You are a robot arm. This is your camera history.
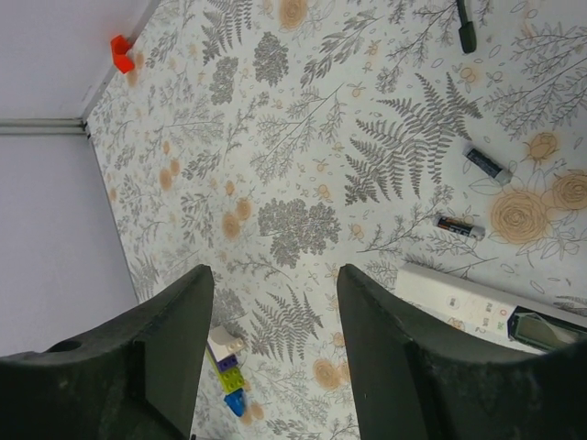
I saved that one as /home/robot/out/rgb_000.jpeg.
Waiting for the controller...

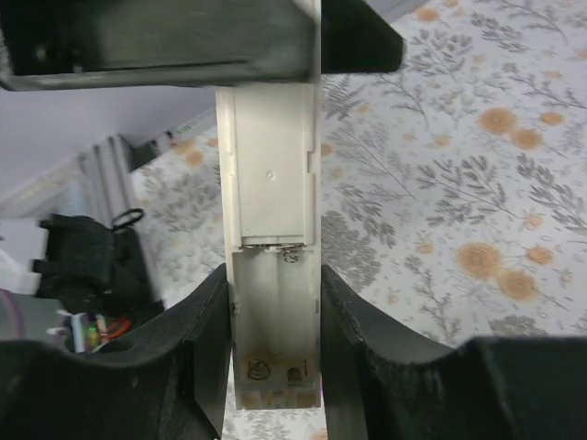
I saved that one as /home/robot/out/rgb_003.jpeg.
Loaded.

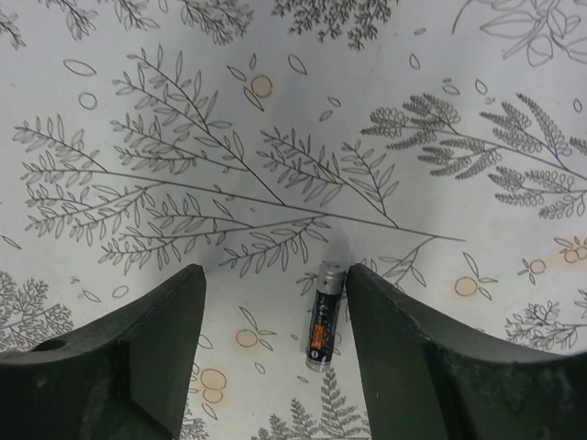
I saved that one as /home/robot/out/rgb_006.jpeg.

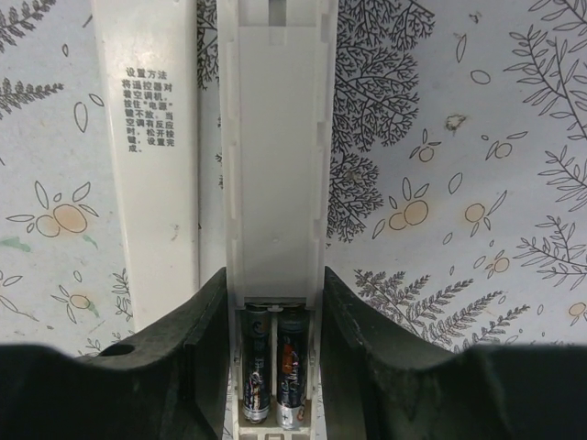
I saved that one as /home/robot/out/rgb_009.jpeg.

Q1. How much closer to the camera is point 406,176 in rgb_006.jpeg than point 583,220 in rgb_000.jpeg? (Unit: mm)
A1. 147 millimeters

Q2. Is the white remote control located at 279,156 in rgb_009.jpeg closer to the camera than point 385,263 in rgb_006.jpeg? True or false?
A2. true

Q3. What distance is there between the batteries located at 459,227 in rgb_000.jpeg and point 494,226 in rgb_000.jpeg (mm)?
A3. 27 millimeters

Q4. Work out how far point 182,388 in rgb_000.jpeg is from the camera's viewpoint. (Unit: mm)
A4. 103 millimeters

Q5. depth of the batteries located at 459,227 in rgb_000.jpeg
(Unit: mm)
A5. 344 millimeters

